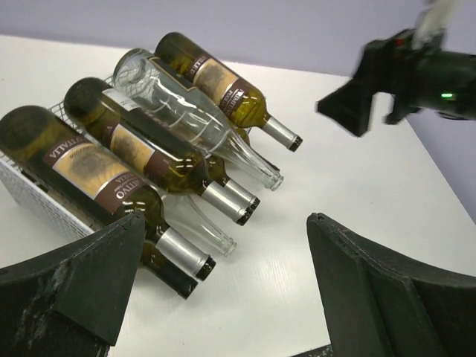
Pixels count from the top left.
Operator: Thinking about their actual sizes, which is smaller, the label or the labelled bottle @ (114, 120)?
Robot: The label.
Operator: On the screen, which way vertically is the label from the labelled bottle @ (114, 120)? Up or down?
Robot: Down.
Operator: Given the location of the wine bottle @ (75, 167), what camera-frame translation (left/right, up/down, forward/back) would bring the label @ (103, 178) to it?
Robot: Left by 1.2 in, up by 0.5 in and back by 0.1 in.
